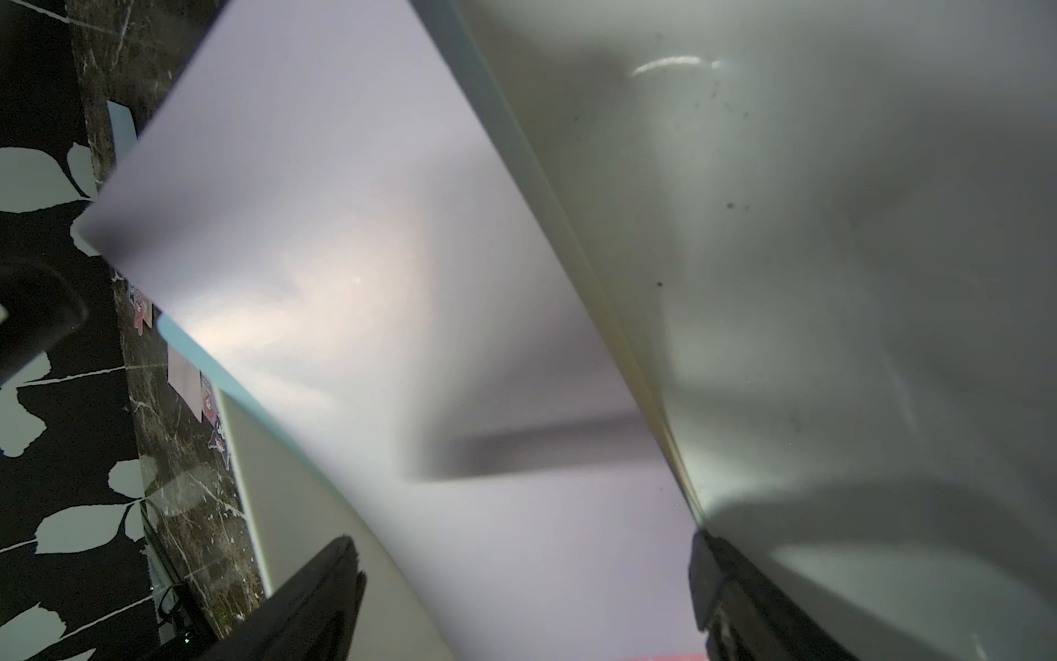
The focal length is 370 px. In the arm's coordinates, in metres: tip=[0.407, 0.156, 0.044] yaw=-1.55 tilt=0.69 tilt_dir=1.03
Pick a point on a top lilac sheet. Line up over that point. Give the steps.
Top lilac sheet: pixel (371, 285)
Where the gripper would land: (555, 521)
Offset right in the picture: about -0.031 m
Offset up in the picture: about 0.063 m
Picture right, in the arm's axes = (cos(yaw), sin(yaw)) = (cos(-1.55), sin(-1.55)) = (0.021, -1.000)
Picture up, in the arm's axes = (-sin(yaw), cos(yaw)) = (1.000, 0.021)
Move = offset right * picture right + offset up * picture up = -0.031 * (0.021, -1.000) + 0.063 * (1.000, 0.021) = (0.062, 0.032) m
New position = tip + move = (0.407, 0.156) + (0.062, 0.032) = (0.469, 0.188) m
Length of the move = sqrt(0.062^2 + 0.032^2) = 0.070 m
Lined up already (within 0.02 m)? 0.070 >= 0.02, so no
